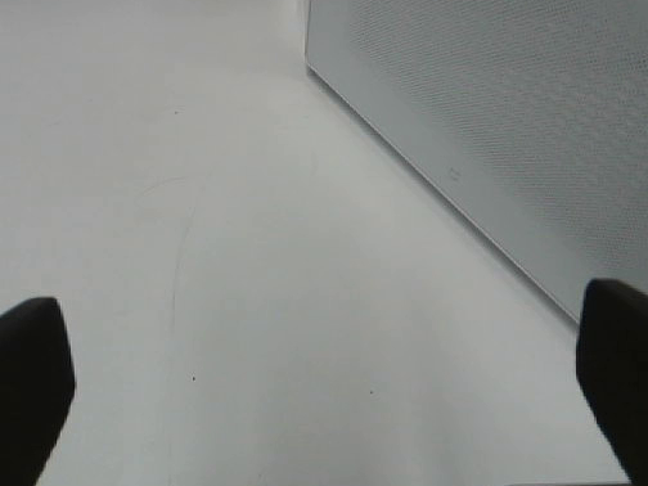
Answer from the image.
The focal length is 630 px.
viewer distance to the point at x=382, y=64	44.3cm
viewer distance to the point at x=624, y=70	29.0cm
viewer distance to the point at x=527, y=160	36.8cm
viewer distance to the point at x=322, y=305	41.2cm
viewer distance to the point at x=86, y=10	56.9cm
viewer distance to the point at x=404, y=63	42.1cm
